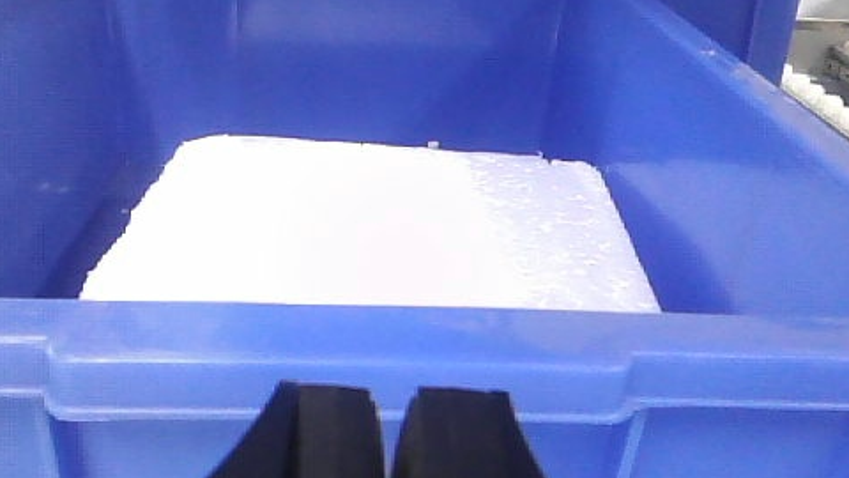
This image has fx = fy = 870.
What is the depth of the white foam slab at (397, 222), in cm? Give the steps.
Real size ≈ 24.6 cm
Endpoints: (130, 217), (625, 228)
Size in pixels = sqrt((625 - 130)^2 + (228 - 217)^2) = 495 px
Distance from the camera = focal length * real size / size in pixels = 870 * 24.6 / 495 = 43.2 cm
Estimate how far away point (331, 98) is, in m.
0.641
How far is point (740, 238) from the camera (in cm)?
33.4
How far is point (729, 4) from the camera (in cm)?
64.0
